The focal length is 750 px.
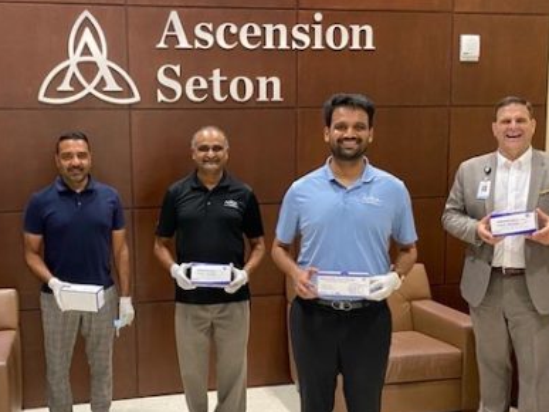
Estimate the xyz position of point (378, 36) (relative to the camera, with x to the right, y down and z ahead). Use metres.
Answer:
(0.66, -1.09, 4.95)

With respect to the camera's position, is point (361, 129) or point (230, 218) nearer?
point (361, 129)

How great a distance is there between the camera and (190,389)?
381 centimetres

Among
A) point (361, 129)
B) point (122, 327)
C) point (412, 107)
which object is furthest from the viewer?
point (412, 107)

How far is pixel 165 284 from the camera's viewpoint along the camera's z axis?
183 inches

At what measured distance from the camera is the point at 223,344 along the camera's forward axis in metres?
3.80

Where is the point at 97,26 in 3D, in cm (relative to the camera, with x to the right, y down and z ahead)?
(-105, -107, 442)

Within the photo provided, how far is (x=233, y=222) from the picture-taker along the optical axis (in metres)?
3.73

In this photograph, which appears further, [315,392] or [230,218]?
[230,218]

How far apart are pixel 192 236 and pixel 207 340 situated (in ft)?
1.83

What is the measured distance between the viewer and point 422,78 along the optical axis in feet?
16.6

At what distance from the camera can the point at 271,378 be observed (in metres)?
4.95

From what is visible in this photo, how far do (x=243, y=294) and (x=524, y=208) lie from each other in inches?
56.3

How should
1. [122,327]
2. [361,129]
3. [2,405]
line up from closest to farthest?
[361,129] < [2,405] < [122,327]

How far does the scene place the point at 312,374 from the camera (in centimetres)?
285

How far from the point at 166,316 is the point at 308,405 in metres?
1.96

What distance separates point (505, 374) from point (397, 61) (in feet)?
7.05

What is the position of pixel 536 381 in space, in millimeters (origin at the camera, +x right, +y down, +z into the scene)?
(1259, 846, 3665)

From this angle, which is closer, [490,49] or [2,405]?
[2,405]

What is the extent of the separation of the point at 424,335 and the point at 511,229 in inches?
53.0

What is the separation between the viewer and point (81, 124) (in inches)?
175

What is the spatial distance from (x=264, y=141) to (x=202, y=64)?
0.62m

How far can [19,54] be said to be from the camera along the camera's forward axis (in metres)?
4.30
